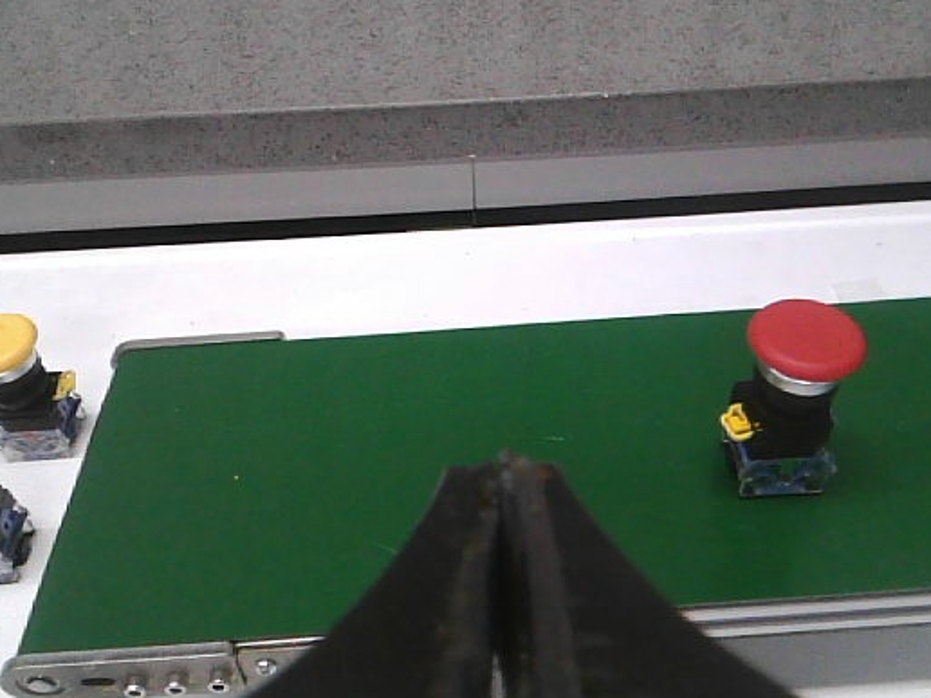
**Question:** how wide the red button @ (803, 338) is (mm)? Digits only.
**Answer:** 40

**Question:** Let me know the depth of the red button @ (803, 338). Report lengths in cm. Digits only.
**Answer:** 31.8

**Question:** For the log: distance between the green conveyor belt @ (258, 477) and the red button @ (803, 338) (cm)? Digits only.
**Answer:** 21.9

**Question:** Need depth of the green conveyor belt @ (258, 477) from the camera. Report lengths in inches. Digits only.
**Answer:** 14.2

